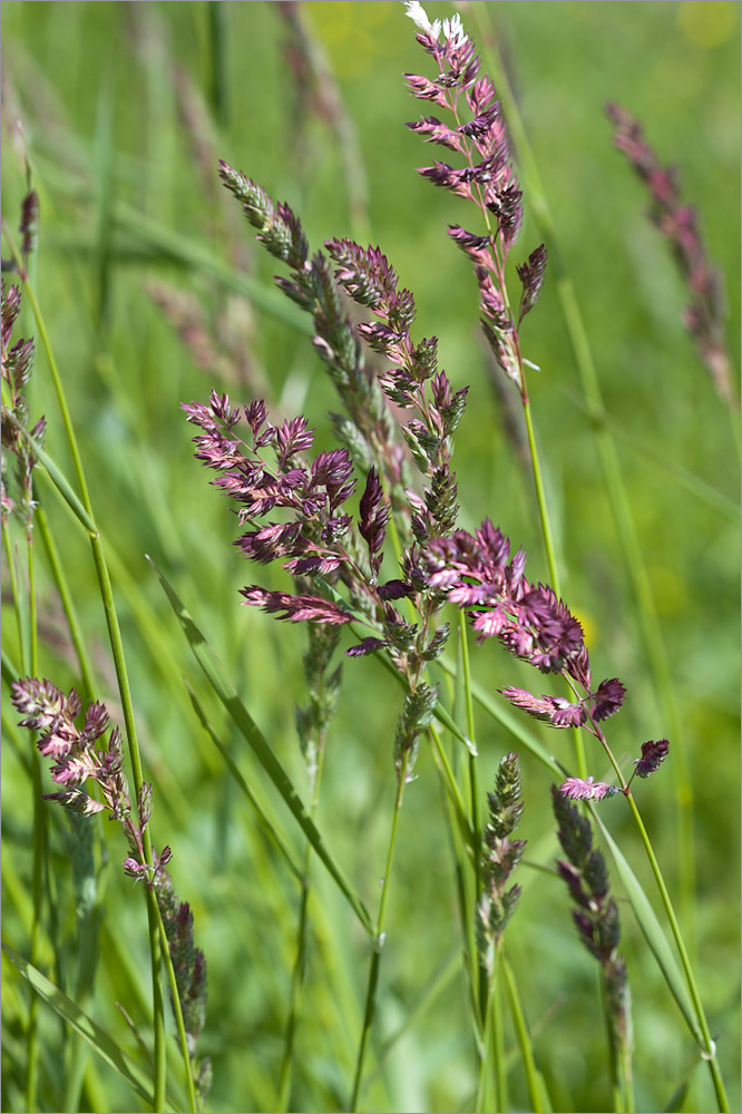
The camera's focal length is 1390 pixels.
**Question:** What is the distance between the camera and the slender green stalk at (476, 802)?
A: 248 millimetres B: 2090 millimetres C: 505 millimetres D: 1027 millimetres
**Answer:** A

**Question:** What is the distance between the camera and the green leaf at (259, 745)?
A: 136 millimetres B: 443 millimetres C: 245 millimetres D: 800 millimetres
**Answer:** C

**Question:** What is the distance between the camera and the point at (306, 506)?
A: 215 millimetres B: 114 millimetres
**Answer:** A

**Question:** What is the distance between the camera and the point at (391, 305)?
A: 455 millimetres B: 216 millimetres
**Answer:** B

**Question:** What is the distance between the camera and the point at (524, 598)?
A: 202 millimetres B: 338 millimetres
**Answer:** A

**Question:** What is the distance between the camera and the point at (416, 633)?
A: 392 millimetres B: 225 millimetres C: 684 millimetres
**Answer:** B

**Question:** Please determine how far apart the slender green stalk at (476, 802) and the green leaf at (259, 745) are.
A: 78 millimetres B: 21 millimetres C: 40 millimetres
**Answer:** C

